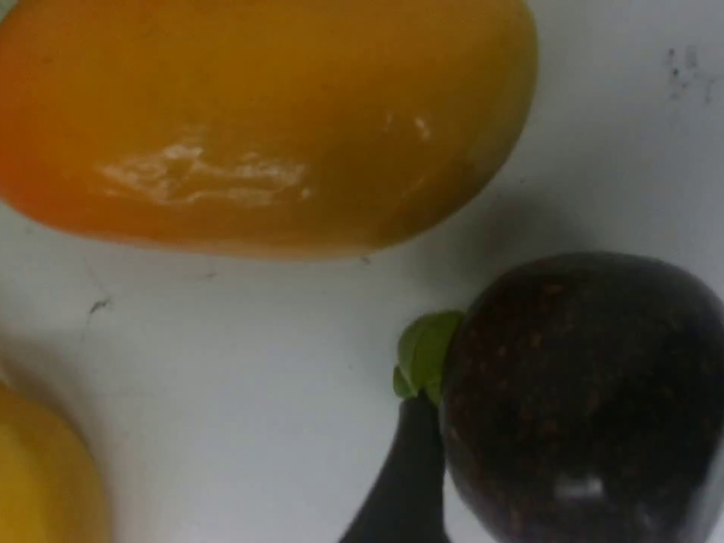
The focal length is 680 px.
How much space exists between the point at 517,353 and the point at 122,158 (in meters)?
0.082

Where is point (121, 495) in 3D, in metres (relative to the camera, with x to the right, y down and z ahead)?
(-0.068, 0.064, 0.192)

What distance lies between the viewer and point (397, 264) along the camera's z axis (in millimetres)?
181

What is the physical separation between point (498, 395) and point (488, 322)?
0.050 ft

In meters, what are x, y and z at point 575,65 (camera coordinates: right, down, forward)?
(0.054, -0.052, 0.175)

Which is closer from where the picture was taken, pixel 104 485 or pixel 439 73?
pixel 439 73

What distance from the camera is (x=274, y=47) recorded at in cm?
12.7

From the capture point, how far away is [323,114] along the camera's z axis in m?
0.127

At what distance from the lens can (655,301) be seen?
0.407 feet

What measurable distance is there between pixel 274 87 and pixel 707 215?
0.373ft

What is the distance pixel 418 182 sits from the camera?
136mm

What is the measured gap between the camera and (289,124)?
12.7 centimetres

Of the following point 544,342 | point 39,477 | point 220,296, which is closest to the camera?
point 544,342

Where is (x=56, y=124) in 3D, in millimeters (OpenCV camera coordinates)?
(-58, -28, 130)

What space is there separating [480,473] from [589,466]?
2.1 cm

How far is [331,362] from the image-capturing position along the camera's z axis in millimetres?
184

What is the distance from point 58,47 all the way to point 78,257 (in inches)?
2.95

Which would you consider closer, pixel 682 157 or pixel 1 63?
pixel 1 63

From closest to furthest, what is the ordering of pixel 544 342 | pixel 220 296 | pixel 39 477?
pixel 544 342 → pixel 39 477 → pixel 220 296

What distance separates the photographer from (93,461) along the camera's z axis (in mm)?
185

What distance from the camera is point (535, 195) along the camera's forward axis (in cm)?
17.7

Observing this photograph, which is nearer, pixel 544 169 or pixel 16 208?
pixel 16 208

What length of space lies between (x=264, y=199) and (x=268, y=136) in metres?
0.012
